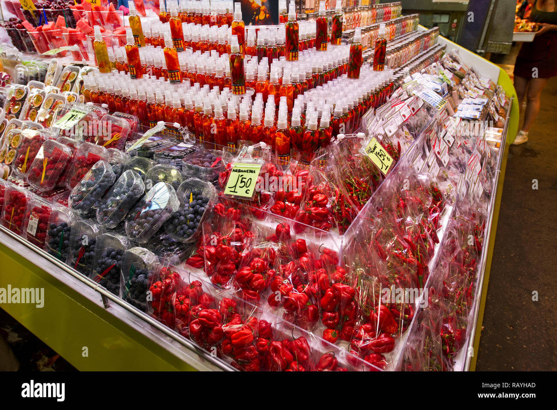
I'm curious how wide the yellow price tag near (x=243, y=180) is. Roughly 92 mm.
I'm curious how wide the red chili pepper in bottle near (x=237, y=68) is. Roughly 38 mm.
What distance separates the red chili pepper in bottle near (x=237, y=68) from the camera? Roughly 1220 mm.
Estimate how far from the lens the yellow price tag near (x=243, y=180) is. Roughly 1009 mm.
